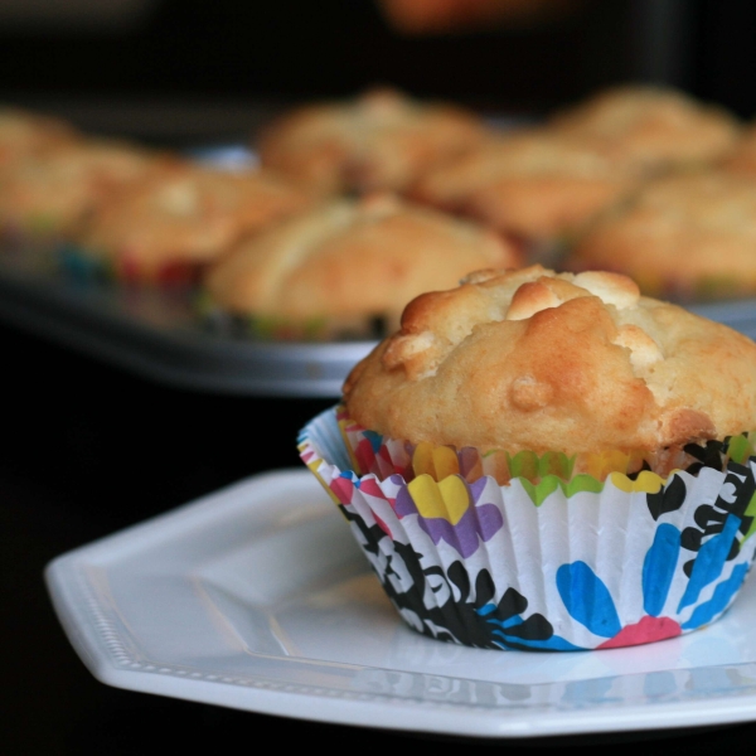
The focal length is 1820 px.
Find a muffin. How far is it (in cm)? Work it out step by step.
Position in the image: (347, 267)
Edge pixels: (208, 295), (513, 247)
Span in pixels = √((513 - 208)² + (295 - 247)²) = 309 px
True span ≈ 7.3 cm
Distance = focal length × true span / span in pixels = 1820 × 7.3 / 309 = 43.0 cm
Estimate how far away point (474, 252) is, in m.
0.438
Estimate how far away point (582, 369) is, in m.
0.276
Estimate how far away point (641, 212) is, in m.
0.479
